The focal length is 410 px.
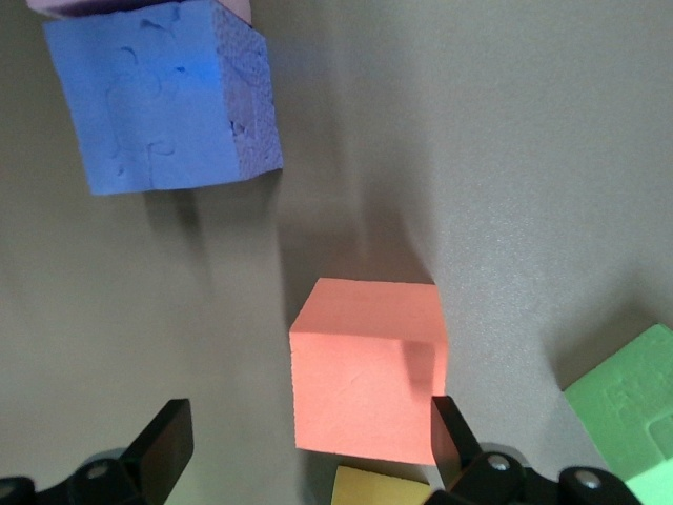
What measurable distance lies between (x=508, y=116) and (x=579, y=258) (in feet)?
0.252

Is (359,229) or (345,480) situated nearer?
(359,229)

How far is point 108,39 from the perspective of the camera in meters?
0.135

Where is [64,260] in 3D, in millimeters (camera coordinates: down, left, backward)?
(4, 157, -231)

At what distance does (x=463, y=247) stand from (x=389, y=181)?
1.93 inches

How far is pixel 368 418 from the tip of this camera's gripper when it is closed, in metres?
0.025

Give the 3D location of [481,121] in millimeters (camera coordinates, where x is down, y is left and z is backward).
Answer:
(-60, -64, -182)

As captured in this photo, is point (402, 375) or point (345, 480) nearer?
point (402, 375)

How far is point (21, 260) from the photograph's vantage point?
23.4 centimetres

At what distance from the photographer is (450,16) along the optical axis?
171 millimetres

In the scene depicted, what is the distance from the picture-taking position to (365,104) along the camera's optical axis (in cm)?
18.6

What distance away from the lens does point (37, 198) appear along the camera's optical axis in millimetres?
221

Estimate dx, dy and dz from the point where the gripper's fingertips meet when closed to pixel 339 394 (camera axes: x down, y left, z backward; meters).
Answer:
(-0.002, -0.011, -0.003)

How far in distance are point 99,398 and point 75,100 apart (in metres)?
0.197

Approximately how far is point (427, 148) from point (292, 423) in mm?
176

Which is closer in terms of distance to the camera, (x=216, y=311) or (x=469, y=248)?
(x=469, y=248)

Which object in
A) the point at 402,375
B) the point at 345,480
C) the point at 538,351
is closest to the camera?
the point at 402,375

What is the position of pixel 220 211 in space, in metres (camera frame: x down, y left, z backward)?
(-0.022, 0.061, -0.211)

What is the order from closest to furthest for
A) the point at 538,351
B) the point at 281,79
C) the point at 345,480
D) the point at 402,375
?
the point at 402,375
the point at 281,79
the point at 538,351
the point at 345,480

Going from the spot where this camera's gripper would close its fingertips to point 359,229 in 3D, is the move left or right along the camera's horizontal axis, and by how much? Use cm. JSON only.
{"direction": "right", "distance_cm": 2.1}

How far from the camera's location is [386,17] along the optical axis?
6.86 inches

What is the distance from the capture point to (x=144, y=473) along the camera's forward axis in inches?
4.45

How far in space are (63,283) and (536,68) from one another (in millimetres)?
271

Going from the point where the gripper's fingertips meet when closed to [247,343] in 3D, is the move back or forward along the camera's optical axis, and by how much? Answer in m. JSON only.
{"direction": "forward", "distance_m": 0.069}

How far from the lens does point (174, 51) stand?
0.437 feet

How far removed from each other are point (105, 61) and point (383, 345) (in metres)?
0.141

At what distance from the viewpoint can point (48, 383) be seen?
26.0 centimetres
